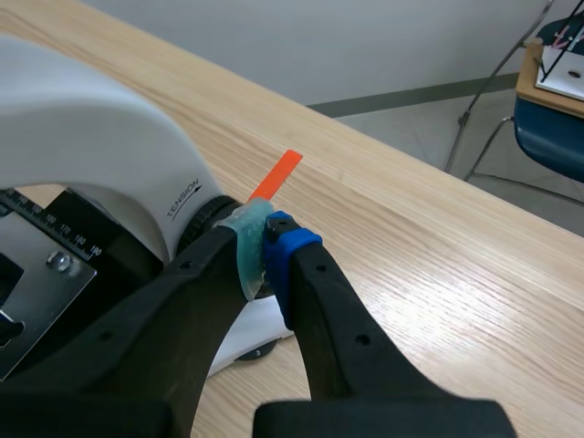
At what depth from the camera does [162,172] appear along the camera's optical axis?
7.00 inches

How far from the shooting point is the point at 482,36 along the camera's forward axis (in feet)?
3.78

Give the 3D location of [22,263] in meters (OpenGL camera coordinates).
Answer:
(-0.125, -0.021, -0.159)

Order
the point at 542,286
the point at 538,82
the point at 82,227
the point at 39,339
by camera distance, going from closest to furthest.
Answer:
the point at 39,339
the point at 82,227
the point at 542,286
the point at 538,82

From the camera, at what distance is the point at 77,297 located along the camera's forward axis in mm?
153

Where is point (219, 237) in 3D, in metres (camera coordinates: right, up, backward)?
(-0.023, -0.006, -0.105)

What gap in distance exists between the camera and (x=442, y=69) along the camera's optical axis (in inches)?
51.63

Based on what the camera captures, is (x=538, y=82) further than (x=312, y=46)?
No

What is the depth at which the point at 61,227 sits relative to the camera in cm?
16.9

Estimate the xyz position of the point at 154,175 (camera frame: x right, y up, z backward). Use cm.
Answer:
(-7.0, 2.0, -17.4)

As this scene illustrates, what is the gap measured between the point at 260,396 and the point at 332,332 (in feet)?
0.89

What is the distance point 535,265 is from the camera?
13.97 inches

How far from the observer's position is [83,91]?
0.427 feet

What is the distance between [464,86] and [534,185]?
476mm

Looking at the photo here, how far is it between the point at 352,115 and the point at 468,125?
0.47 metres

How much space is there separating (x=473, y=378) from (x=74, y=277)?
31.7 centimetres

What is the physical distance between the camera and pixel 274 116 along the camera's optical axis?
17.57 inches

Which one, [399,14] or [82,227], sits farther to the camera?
[399,14]

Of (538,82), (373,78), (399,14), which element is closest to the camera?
(538,82)

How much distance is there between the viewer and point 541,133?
859 millimetres

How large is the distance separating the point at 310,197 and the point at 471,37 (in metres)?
1.11

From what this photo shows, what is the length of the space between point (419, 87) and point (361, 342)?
1485 mm

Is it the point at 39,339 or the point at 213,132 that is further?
the point at 213,132
